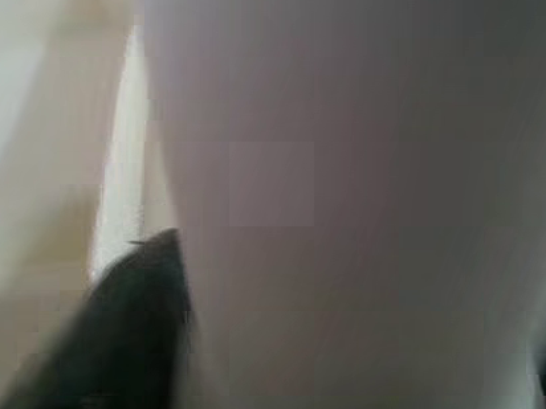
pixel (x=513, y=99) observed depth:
6.5 cm
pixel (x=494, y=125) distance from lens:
6.7 cm
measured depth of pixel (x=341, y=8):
6.5 cm
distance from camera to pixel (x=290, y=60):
7.1 cm
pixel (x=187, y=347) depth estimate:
7.2 cm
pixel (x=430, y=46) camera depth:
6.3 cm
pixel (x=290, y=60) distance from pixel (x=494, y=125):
2.8 cm
